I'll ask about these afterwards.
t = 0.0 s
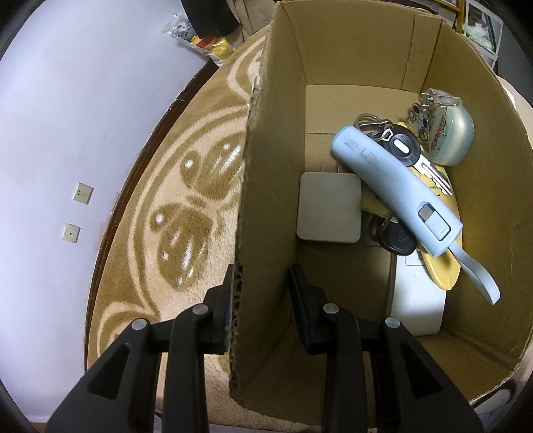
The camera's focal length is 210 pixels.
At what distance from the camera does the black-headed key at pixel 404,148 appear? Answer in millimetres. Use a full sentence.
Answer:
The black-headed key at pixel 404,148 is at a depth of 121 mm.
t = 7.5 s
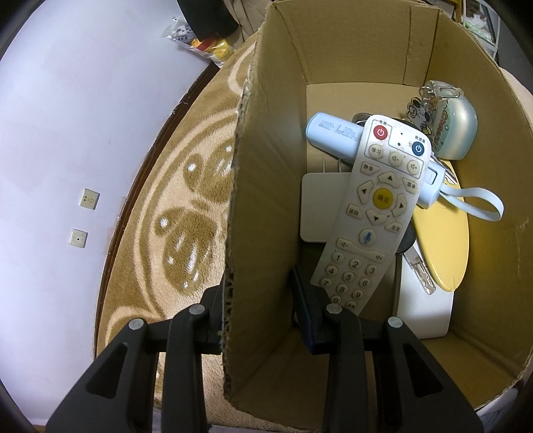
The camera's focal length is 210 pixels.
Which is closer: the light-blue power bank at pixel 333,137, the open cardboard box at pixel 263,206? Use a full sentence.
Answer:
Of the light-blue power bank at pixel 333,137 and the open cardboard box at pixel 263,206, the shallower in depth is the open cardboard box.
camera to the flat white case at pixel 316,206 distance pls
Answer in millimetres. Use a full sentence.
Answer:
The range from the camera to the flat white case at pixel 316,206 is 137 mm.
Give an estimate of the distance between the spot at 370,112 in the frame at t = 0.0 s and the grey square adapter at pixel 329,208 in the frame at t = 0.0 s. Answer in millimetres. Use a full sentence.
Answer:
A straight line from the spot at 370,112 in the frame at t = 0.0 s to the grey square adapter at pixel 329,208 in the frame at t = 0.0 s would be 115 mm long.
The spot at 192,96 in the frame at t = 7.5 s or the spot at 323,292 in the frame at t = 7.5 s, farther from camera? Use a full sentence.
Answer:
For the spot at 192,96 in the frame at t = 7.5 s versus the spot at 323,292 in the frame at t = 7.5 s, the deeper object is the spot at 192,96 in the frame at t = 7.5 s.
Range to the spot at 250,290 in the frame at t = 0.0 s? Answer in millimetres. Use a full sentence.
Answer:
The spot at 250,290 in the frame at t = 0.0 s lies at roughly 70 mm from the camera.
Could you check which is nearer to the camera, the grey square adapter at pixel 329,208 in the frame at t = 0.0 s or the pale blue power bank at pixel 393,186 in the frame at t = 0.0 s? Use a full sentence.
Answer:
Measured from the camera, the closer of the grey square adapter at pixel 329,208 in the frame at t = 0.0 s and the pale blue power bank at pixel 393,186 in the frame at t = 0.0 s is the pale blue power bank.
